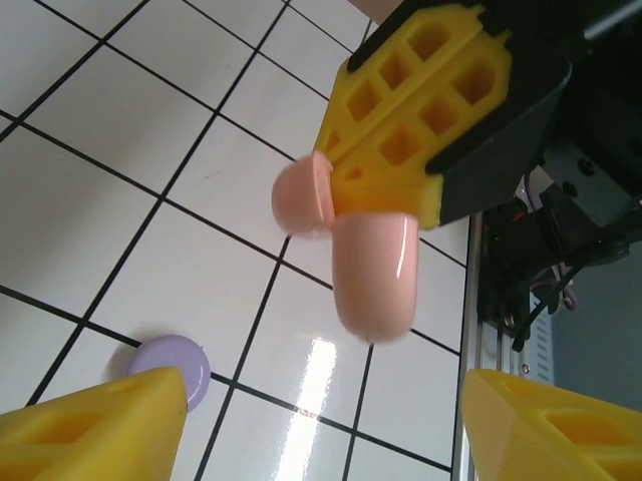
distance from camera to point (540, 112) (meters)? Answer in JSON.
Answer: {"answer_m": 0.097}
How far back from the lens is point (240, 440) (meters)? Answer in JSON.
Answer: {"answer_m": 0.253}
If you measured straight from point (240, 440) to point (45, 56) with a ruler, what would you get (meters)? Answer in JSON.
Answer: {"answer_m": 0.302}
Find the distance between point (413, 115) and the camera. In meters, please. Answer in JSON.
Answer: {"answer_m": 0.108}
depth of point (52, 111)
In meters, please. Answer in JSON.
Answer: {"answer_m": 0.272}
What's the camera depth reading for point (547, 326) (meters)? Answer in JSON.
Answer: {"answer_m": 0.463}
